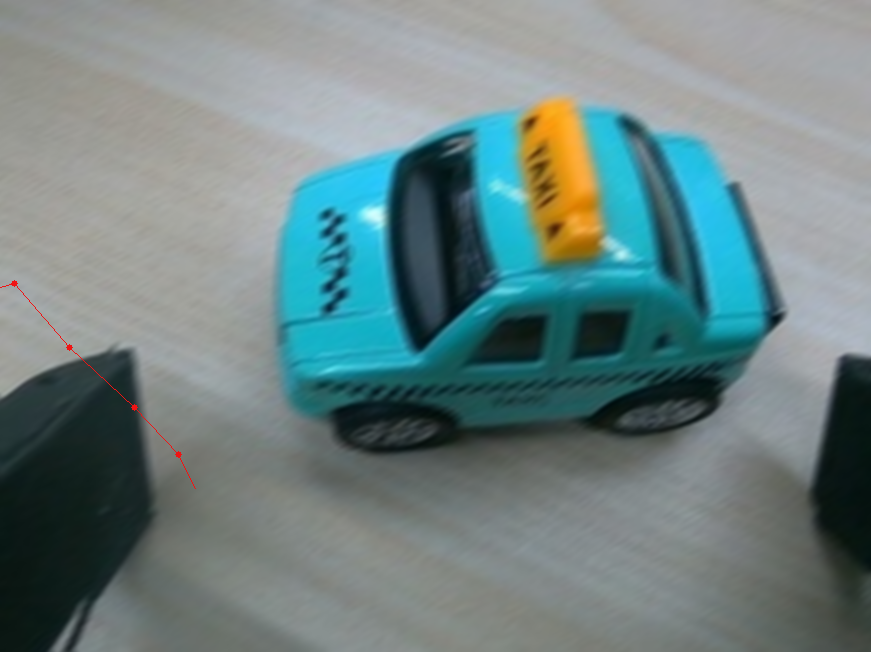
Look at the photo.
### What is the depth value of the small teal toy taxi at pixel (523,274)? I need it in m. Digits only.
0.077

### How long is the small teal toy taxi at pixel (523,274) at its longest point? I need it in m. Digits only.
0.063

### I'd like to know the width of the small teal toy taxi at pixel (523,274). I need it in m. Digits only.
0.039

